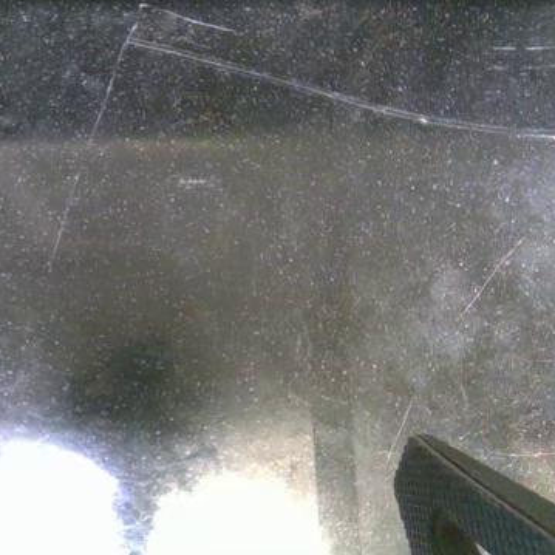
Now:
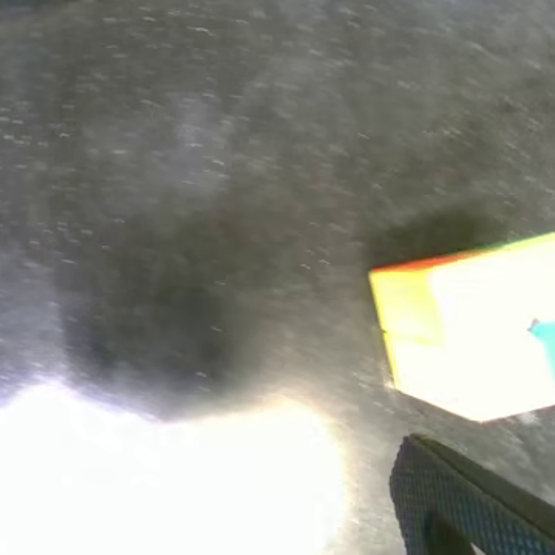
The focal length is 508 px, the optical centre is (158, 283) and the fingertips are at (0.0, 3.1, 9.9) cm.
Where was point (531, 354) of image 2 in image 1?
out of view
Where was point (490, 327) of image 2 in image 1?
out of view
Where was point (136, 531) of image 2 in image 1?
out of view
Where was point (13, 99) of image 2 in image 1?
[288, 238]
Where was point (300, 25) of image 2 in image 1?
[544, 217]
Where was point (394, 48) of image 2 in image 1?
out of view
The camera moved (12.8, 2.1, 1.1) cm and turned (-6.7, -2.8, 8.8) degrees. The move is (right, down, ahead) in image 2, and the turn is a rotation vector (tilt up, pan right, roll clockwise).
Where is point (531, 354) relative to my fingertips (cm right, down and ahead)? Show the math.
In image 1: out of view, so can't triangulate
Depth ≈ 15.8 cm
Right of the camera = (x - centre x) * depth / focal length = (531 - 158) * 15.8 / 508 = 11.6 cm
Down from the camera = (y - centre y) * depth / focal length = (354 - 283) * 15.8 / 508 = 2.2 cm
Offset = (right, down, depth) - fingertips = (11.6, 2.2, 15.8) - (0.0, 3.1, 9.9) = (11.6, -0.9, 5.9) cm
Between the fingers? no
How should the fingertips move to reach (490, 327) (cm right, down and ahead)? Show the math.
In image 1: out of view, so can't triangulate
Depth ≈ 15.9 cm
Right of the camera = (x - centre x) * depth / focal length = (490 - 158) * 15.9 / 508 = 10.4 cm
Down from the camera = (y - centre y) * depth / focal length = (327 - 283) * 15.9 / 508 = 1.4 cm
Offset = (right, down, depth) - fingertips = (10.4, 1.4, 15.9) - (0.0, 3.1, 9.9) = (10.4, -1.7, 6.0) cm
Between the fingers? no
